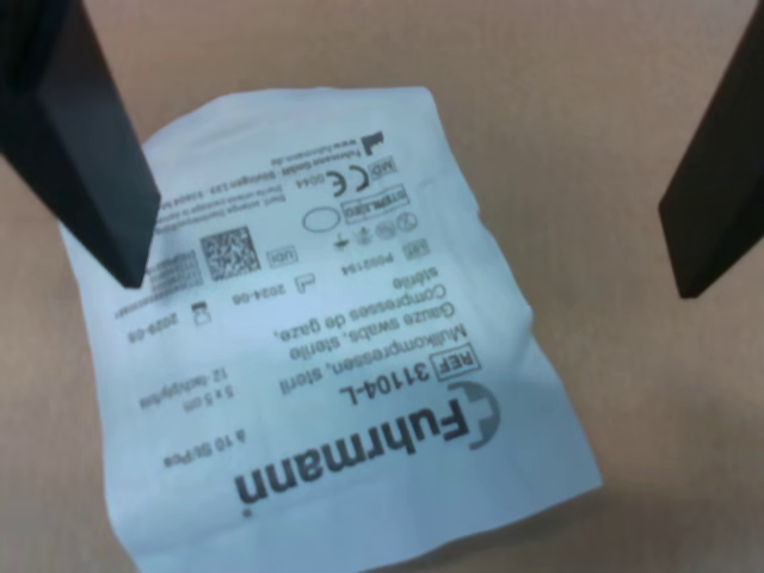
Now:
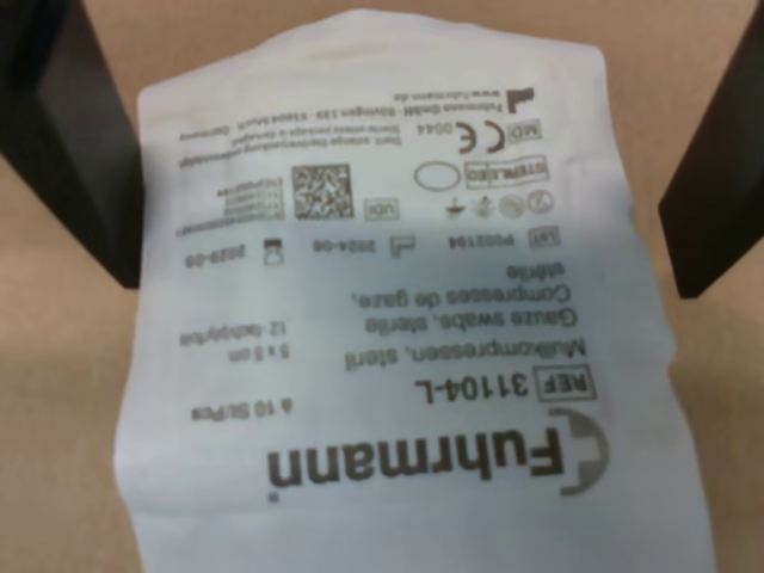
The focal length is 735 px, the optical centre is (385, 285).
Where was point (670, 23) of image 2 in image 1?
[545, 66]
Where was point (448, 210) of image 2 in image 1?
[336, 245]
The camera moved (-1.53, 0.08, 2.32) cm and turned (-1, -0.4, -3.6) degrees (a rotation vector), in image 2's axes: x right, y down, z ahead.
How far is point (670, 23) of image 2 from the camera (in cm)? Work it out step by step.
Match in image 1: (545, 66)
Lens distortion: small
Corrected for the turn = (545, 66) rotated by (1, 0.4, 3.6) degrees = (565, 62)
Disparity in x = 565 - 670 = -105 px
Pixels from centre = 565 - 385 = 180 px
Depth = (focal length * move right - pixels from centre * move ahead) / disparity = (735 * (-1.53) - 180 * 2.32) / (-105) = (-1124.55 - 417.6) / (-105) = -1542.15 / (-105) = 14.7 cm
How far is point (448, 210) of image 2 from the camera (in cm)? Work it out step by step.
Match in image 1: (336, 245)
Lens distortion: small
Corrected for the turn = (336, 245) rotated by (1, 0.4, 3.6) degrees = (344, 229)
Disparity in x = 344 - 448 = -104 px
Pixels from centre = 344 - 385 = -41 px
Depth = (focal length * move right - pixels from centre * move ahead) / disparity = (735 * (-1.53) - (-41) * 2.32) / (-104) = (-1124.55 - (-95.12)) / (-104) = -1029.43 / (-104) = 9.9 cm
